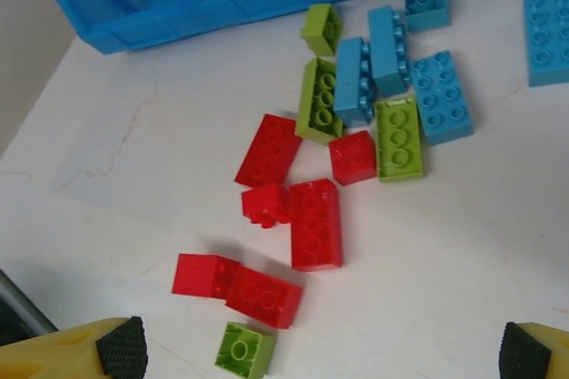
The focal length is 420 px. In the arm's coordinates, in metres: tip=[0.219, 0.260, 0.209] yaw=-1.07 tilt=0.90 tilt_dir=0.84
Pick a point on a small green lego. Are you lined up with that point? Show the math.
Small green lego: at (246, 348)
Going straight down, the gripper lands at: (443, 348)
Offset right in the image ≈ -0.131 m
Offset up in the image ≈ 0.000 m
Image right, in the arm's axes = (cos(yaw), sin(yaw)) = (cos(-1.07), sin(-1.07)) = (0.480, -0.877)
Image up, in the arm's axes = (-sin(yaw), cos(yaw)) = (0.877, 0.480)
Move = offset right × image right + offset up × image up = -0.131 × (0.480, -0.877) + 0.000 × (0.877, 0.480) = (-0.063, 0.115) m
Target = tip + move = (0.219, 0.260) + (-0.063, 0.115) = (0.156, 0.375) m
Distance to move = √((-0.063)² + 0.115²) = 0.131 m
Lined up (within 0.02 m)? 0.131 ≥ 0.02, so no
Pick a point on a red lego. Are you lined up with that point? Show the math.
Red lego: at (315, 214)
Going straight down, the gripper lands at: (443, 348)
Offset right in the image ≈ -0.078 m
Offset up in the image ≈ 0.091 m
Image right, in the arm's axes = (cos(yaw), sin(yaw)) = (cos(-1.07), sin(-1.07)) = (0.480, -0.877)
Image up, in the arm's axes = (-sin(yaw), cos(yaw)) = (0.877, 0.480)
Move = offset right × image right + offset up × image up = -0.078 × (0.480, -0.877) + 0.091 × (0.877, 0.480) = (0.042, 0.112) m
Target = tip + move = (0.219, 0.260) + (0.042, 0.112) = (0.261, 0.372) m
Distance to move = √(0.042² + 0.112²) = 0.120 m
Lined up (within 0.02 m)? 0.120 ≥ 0.02, so no
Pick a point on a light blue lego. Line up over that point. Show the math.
Light blue lego: at (551, 13)
Going straight down, the gripper lands at: (443, 348)
Offset right in the image ≈ 0.095 m
Offset up in the image ≈ 0.214 m
Image right, in the arm's axes = (cos(yaw), sin(yaw)) = (cos(-1.07), sin(-1.07)) = (0.480, -0.877)
Image up, in the arm's axes = (-sin(yaw), cos(yaw)) = (0.877, 0.480)
Move = offset right × image right + offset up × image up = 0.095 × (0.480, -0.877) + 0.214 × (0.877, 0.480) = (0.233, 0.019) m
Target = tip + move = (0.219, 0.260) + (0.233, 0.019) = (0.452, 0.279) m
Distance to move = √(0.233² + 0.019²) = 0.234 m
Lined up before moving (within 0.02 m)? 0.234 ≥ 0.02, so no
